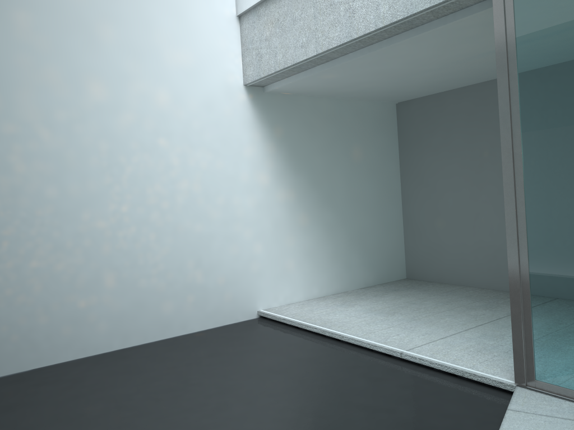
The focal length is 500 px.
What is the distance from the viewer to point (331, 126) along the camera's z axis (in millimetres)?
5079

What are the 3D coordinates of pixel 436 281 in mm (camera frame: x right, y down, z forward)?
(1603, 897, 5329)

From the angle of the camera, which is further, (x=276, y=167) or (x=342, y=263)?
(x=342, y=263)

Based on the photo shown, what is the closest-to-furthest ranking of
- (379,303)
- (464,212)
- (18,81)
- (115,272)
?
(18,81) → (115,272) → (379,303) → (464,212)

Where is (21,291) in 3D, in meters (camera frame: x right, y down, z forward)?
(-1.82, 0.64, 3.40)

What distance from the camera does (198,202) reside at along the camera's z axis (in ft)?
13.7

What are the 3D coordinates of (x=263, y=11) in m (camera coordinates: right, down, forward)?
(-0.19, -1.56, 4.16)

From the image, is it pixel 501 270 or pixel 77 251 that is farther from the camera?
pixel 501 270

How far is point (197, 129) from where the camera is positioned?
166 inches

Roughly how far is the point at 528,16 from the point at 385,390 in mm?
2040

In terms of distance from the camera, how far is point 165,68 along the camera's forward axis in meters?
4.05

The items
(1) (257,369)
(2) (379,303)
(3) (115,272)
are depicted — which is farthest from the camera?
(2) (379,303)

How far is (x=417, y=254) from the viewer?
552cm

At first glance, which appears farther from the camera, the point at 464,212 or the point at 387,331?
the point at 464,212

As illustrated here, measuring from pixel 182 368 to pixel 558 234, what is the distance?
2.36 meters

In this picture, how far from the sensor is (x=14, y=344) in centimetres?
337

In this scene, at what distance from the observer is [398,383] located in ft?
9.14

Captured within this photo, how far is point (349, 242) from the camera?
204 inches

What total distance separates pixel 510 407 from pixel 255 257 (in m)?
2.62

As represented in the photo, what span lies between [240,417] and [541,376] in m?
1.49

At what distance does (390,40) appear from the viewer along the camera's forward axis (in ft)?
10.9

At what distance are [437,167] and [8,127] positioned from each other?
13.0 feet

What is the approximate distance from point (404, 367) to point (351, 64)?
7.22 ft
